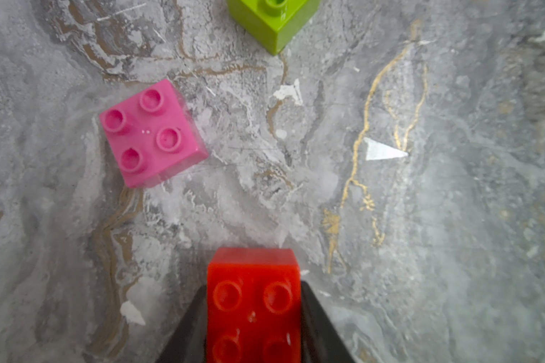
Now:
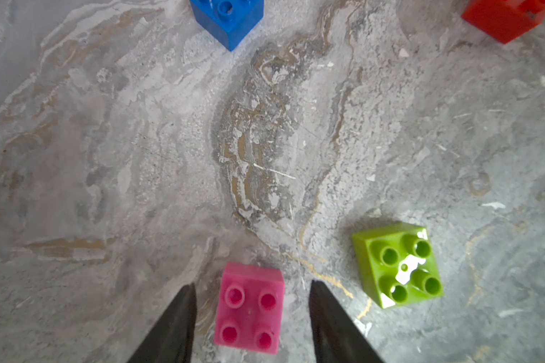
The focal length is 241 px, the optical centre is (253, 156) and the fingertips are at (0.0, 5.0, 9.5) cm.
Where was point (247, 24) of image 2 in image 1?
out of view
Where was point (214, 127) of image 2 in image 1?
[38, 14]
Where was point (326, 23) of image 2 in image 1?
out of view
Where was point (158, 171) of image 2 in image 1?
[5, 94]
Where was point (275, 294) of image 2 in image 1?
[156, 89]
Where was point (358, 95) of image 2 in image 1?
out of view
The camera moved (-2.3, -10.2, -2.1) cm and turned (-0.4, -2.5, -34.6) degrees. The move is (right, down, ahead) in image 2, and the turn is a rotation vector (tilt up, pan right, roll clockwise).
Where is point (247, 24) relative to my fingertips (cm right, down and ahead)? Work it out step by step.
In image 1: out of view, so can't triangulate
Depth by eye ≈ 14.6 cm
Right of the camera ≈ -0.3 cm
Down from the camera ≈ -7.5 cm
From the fingertips = (right, down, depth) − fingertips = (-0.3, -7.5, 14.6) − (0.0, 5.0, 9.5) = (-0.3, -12.5, 5.1) cm
Would the fingertips close on that exact spot? no
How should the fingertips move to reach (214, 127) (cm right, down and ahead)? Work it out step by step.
In image 1: (38, 14)
Lens distortion: small
Without the rotation = (38, 14) rotated by (0.4, 2.5, 34.6) degrees = (169, -76)
Disparity in y = -76 − 127 = -203 px
Pixels from centre = -76 − 156 = -232 px
Depth = (focal length × move down − pixels from centre × move ahead) / disparity = (241 × (-10.2) − (-232) × (-2.1)) / (-203) = (-2458.2 − 487.2) / (-203) = -2945.4 / (-203) = 14.5 cm
Right of the camera = (x − centre x) × depth / focal length = (214 − 253) × 14.5 / 241 = -2.3 cm
Down from the camera = (y − centre y) × depth / focal length = (127 − 156) × 14.5 / 241 = -1.7 cm
From the fingertips = (right, down, depth) − fingertips = (-2.3, -1.7, 14.5) − (0.0, 5.0, 9.5) = (-2.3, -6.7, 5.0) cm
Would the fingertips close on that exact spot? no
